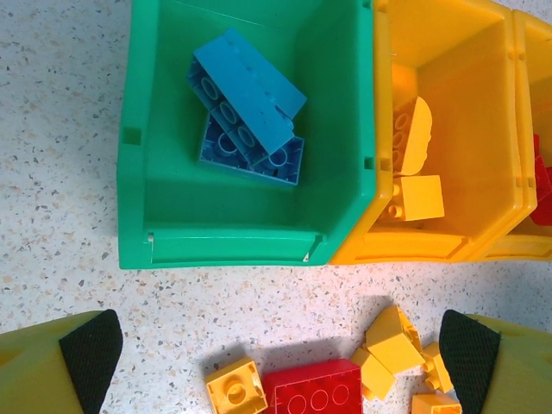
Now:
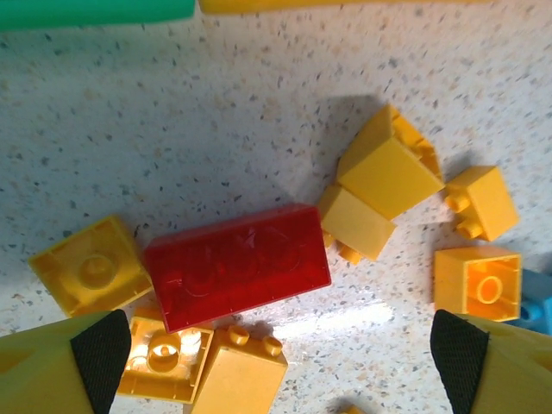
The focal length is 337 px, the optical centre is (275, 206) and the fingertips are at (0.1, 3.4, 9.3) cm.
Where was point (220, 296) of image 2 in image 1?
out of view
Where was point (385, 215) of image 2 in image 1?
[391, 371]
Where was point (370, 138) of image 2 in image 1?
[387, 326]
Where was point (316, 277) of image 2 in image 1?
[354, 410]
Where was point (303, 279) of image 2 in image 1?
[347, 411]
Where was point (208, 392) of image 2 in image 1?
out of view
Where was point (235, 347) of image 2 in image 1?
out of view
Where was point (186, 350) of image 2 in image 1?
out of view
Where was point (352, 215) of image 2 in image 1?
[374, 370]
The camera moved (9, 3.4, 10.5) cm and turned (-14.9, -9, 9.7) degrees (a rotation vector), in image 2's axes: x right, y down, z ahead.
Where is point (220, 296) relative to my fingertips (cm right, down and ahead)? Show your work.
Same point in image 1: out of view, so can't triangulate
Depth ≈ 12.3 cm
Right of the camera = (x - centre x) × depth / focal length = (220 - 275) × 12.3 / 337 = -2.0 cm
Down from the camera = (y - centre y) × depth / focal length = (296 - 206) × 12.3 / 337 = 3.3 cm
Offset = (right, down, depth) - fingertips = (-2.0, 3.3, 12.3) - (0.1, 3.4, 9.3) = (-2.1, -0.1, 3.0) cm
If I closed now, would that point be between the fingertips? no
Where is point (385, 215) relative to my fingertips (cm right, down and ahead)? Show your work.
Same point in image 1: (391, 371)
Lens distortion: small
With the camera's turn undone = (391, 371) rotated by (14.9, 9, -9.7) degrees = (461, 255)
Shift in x = 461 - 385 = 76 px
Pixels from centre = 461 - 275 = 186 px
Depth = (focal length × move right - pixels from centre × move ahead) / shift = (337 × 9 - 186 × 10.5) / 76 = (3033 - 1953) / 76 = 1080 / 76 = 14.2 cm
Right of the camera = (x - centre x) × depth / focal length = (385 - 275) × 14.2 / 337 = 4.6 cm
Down from the camera = (y - centre y) × depth / focal length = (215 - 206) × 14.2 / 337 = 0.4 cm
Offset = (right, down, depth) - fingertips = (4.6, 0.4, 14.2) - (0.1, 3.4, 9.3) = (4.5, -3.0, 4.9) cm
If I closed now, would that point be between the fingertips? no
